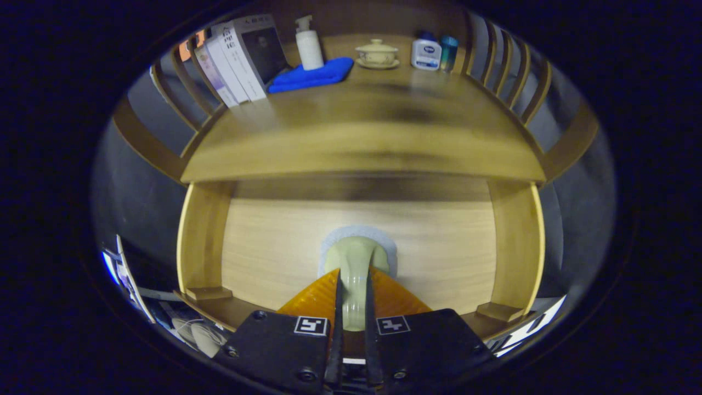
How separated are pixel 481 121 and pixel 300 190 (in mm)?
303

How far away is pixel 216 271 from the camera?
219mm

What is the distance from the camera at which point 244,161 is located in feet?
0.566

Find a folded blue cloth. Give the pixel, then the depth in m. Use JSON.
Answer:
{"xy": [312, 75], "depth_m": 0.211}

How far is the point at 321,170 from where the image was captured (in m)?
0.158

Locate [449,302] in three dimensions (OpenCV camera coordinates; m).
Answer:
(0.138, 0.172, 0.188)

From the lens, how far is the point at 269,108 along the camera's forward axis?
21.5 centimetres

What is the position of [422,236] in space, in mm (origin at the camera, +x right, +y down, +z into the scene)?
(93, 59, 233)

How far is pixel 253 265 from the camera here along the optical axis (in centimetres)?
23.4

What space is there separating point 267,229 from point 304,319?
0.227 m

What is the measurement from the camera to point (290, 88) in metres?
0.222

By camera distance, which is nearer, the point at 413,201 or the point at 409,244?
the point at 409,244

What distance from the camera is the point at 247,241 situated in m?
0.251

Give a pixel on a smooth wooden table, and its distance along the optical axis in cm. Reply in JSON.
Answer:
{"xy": [362, 131], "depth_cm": 17.2}

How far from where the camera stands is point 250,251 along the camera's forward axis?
0.243 metres

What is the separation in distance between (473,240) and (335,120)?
0.896 feet

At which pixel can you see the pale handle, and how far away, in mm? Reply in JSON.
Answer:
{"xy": [354, 260], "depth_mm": 138}

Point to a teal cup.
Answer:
(448, 52)

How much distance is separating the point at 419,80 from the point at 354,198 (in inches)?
10.65

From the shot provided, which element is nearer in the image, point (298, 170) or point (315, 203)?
point (298, 170)

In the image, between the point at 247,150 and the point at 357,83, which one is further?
the point at 357,83
